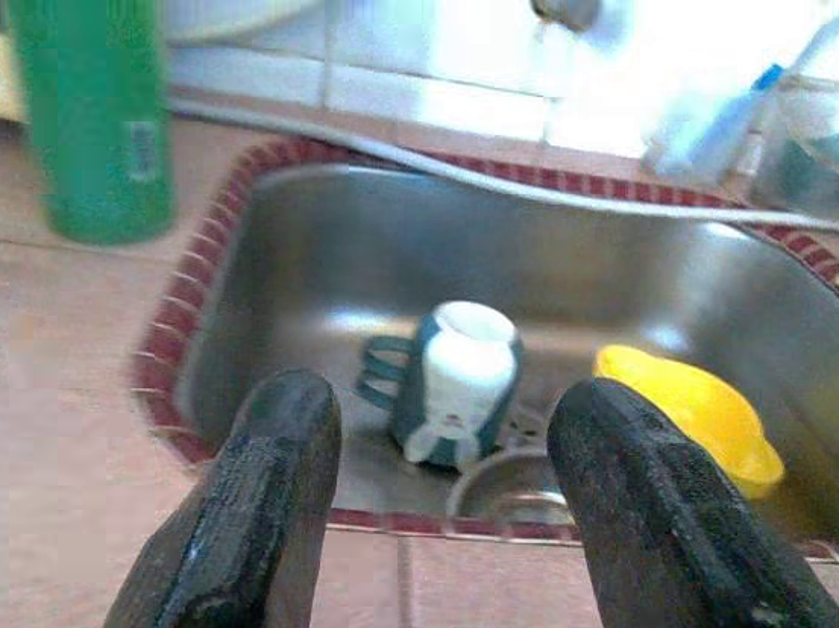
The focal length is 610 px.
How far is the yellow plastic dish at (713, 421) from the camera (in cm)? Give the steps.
Physical span ≈ 13.9 cm
Edges: (621, 346), (782, 477)
Span in the image = sqrt((782 - 621)^2 + (477 - 346)^2) = 208 px
Depth = focal length * physical span / span in the image = 610 * 13.9 / 208 = 40.8 cm
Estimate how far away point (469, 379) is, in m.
0.384
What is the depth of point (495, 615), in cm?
17.0
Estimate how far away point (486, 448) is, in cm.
41.7
